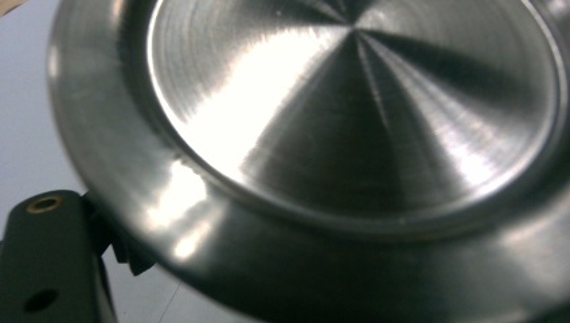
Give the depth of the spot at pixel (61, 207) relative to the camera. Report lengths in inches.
2.6
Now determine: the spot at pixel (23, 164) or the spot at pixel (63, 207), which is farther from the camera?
spot at pixel (23, 164)
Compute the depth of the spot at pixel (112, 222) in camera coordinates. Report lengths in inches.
3.0
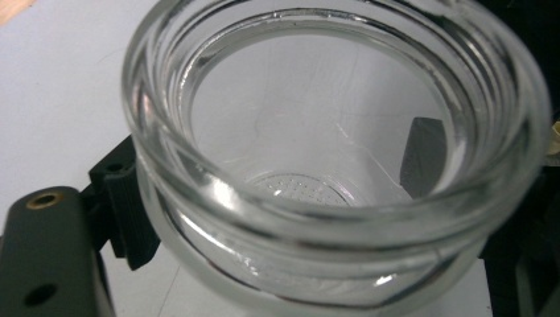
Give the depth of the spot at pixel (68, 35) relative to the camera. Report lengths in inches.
12.7
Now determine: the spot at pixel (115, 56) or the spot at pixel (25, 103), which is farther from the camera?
spot at pixel (115, 56)
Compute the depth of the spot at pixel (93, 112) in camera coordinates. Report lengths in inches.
10.2
